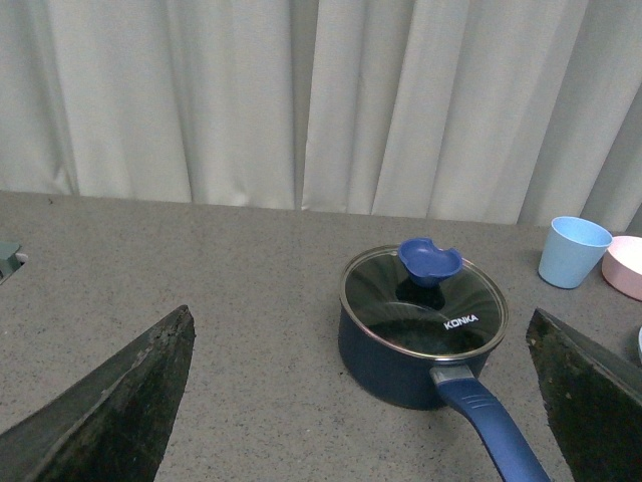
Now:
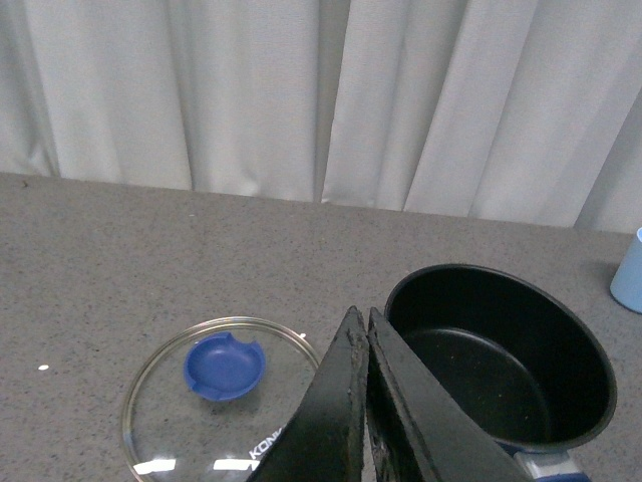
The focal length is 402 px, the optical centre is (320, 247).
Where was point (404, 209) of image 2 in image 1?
[372, 213]
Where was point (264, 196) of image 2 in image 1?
[252, 205]
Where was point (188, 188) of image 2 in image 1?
[188, 201]
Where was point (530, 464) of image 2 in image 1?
[438, 373]
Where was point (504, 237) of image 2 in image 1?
[455, 232]
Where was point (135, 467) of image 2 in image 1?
hidden
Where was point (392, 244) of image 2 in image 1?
[360, 240]
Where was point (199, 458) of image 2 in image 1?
[202, 392]
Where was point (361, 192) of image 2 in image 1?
[334, 199]
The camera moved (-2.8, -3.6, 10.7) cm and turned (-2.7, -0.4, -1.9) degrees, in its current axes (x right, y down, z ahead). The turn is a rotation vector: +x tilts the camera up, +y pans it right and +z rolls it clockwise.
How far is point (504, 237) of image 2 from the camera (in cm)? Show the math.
In image 1: (455, 232)
Lens distortion: small
Corrected for the turn = (455, 232) rotated by (2.7, 0.4, 1.9) degrees = (459, 217)
Disparity in x = 459 - 504 = -45 px
Pixels from centre = 459 - 320 = 139 px
Depth = (focal length × move right - pixels from centre × move ahead) / disparity = (402 × (-2.8) - 139 × 10.7) / (-45) = (-1125.6 - 1487.3) / (-45) = -2612.9 / (-45) = 58.1 cm
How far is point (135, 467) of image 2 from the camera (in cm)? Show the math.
In image 1: hidden, so can't triangulate
Estimated depth ≈ 28.7 cm
